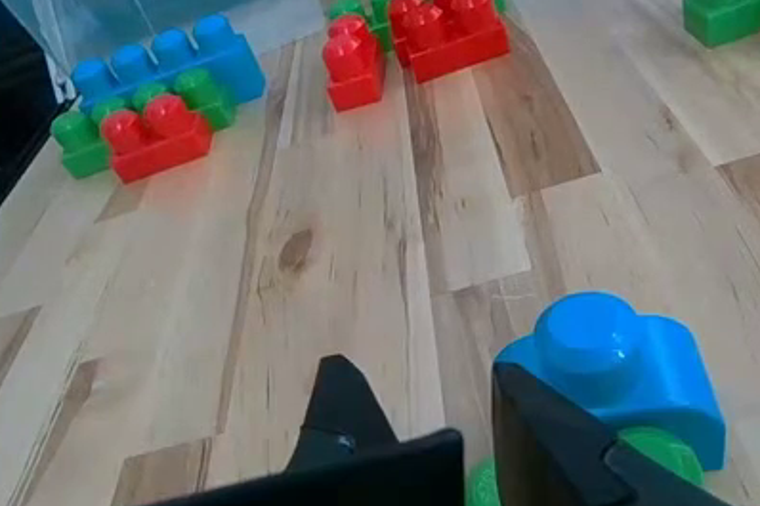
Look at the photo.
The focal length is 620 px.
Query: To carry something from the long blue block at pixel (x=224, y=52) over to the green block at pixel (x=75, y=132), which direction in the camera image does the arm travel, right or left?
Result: left
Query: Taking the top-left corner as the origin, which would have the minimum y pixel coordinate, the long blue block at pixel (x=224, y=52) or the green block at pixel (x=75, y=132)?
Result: the long blue block
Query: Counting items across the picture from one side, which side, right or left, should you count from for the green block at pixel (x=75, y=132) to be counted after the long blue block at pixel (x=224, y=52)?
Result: right
